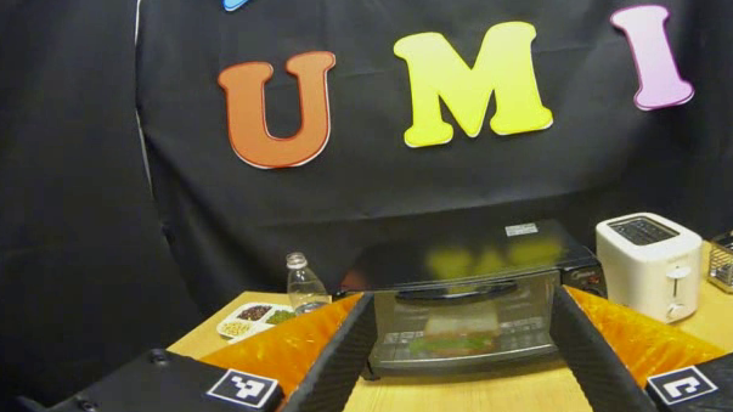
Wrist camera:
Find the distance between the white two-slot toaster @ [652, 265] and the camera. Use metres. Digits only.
0.409
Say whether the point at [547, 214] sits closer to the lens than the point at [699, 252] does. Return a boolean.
false
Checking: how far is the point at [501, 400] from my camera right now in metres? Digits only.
0.432
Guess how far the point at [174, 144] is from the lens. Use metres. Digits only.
0.969
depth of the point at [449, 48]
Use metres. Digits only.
0.829
